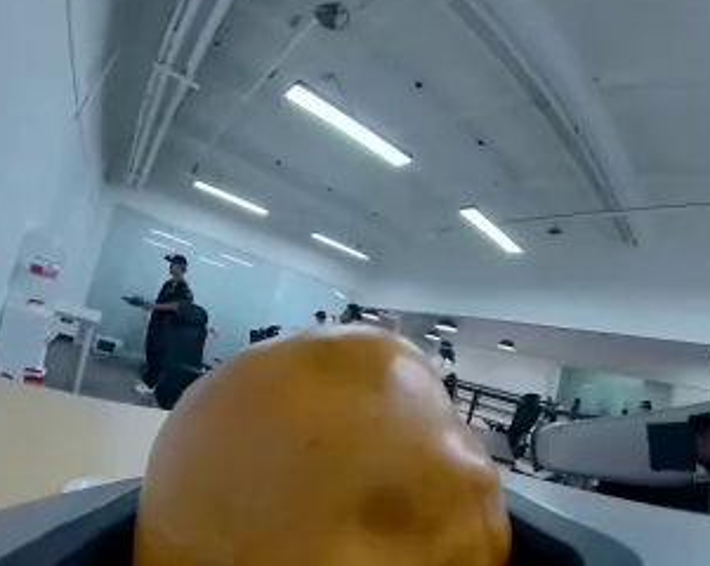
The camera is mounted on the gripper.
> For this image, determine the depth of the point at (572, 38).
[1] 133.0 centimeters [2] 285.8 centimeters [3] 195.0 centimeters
[3] 195.0 centimeters
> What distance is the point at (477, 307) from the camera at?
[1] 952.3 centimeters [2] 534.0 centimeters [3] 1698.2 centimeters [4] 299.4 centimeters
[2] 534.0 centimeters
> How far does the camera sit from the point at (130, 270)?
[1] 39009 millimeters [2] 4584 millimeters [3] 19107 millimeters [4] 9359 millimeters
[2] 4584 millimeters
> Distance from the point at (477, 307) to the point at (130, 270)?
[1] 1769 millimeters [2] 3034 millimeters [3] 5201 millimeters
[3] 5201 millimeters
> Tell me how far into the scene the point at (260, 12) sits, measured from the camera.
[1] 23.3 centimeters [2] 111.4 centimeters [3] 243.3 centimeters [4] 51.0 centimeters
[3] 243.3 centimeters
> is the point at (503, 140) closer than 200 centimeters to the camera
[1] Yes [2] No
[2] No
